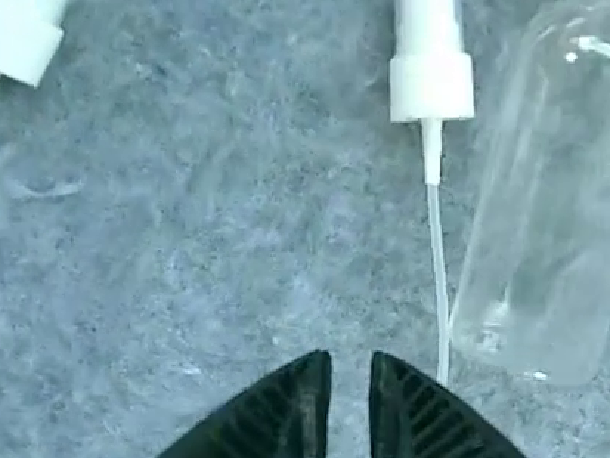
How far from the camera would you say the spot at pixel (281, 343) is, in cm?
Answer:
~20.4 cm
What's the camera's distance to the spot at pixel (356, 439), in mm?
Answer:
~208 mm
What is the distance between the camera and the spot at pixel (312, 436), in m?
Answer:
~0.118 m
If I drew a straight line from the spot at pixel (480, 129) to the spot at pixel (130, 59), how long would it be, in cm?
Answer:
~10.2 cm
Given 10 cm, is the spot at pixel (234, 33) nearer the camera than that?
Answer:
no
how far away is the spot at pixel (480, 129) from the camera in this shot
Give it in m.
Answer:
~0.194 m
